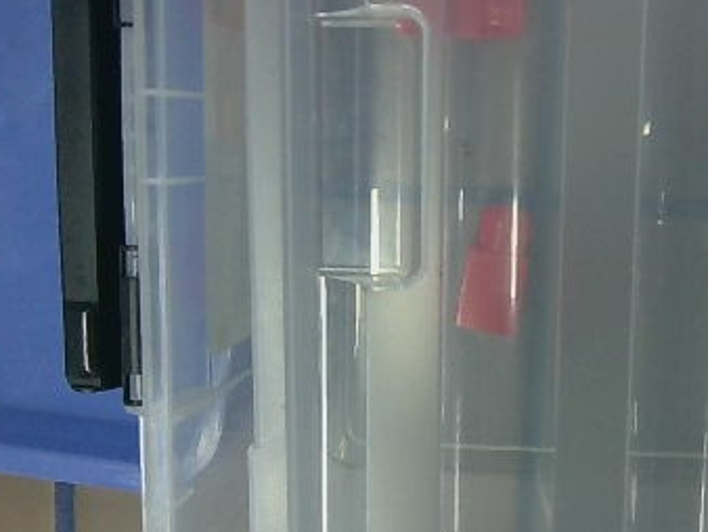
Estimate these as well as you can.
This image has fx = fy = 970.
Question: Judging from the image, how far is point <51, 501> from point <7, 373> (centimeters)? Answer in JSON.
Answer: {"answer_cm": 7.0}

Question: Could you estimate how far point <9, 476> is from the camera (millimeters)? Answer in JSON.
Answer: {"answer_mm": 520}

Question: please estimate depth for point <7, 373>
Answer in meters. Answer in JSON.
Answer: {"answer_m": 0.510}

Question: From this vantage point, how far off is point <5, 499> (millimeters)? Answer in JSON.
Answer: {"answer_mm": 523}

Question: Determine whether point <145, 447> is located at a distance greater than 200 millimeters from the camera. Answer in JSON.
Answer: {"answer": true}

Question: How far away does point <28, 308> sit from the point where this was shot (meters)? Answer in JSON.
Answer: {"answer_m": 0.504}

